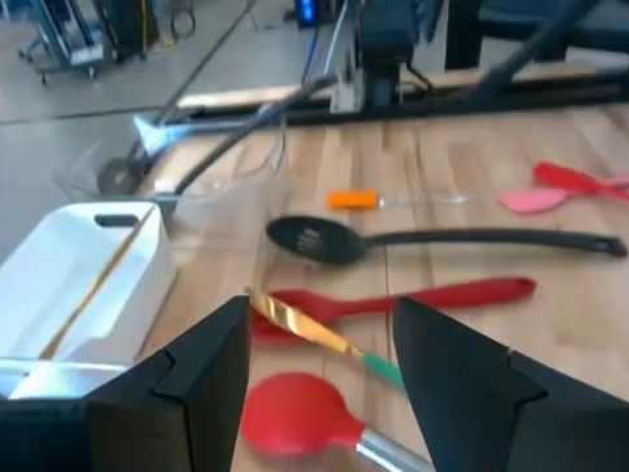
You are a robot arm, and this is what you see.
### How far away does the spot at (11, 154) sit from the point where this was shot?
The camera sees the spot at (11, 154) at a depth of 110.2 inches.

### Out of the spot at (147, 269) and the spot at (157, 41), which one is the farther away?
Comparing how far the spot at (147, 269) and the spot at (157, 41) are from the camera, the farther is the spot at (157, 41).

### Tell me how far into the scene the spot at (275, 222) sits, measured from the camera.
In camera coordinates, the spot at (275, 222) has a depth of 18.4 inches.

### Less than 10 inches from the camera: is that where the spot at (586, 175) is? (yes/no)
No

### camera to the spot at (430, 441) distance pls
From where the picture was taken, the spot at (430, 441) is about 3.4 inches away.

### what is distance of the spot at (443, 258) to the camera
The depth at the spot at (443, 258) is 17.4 inches.

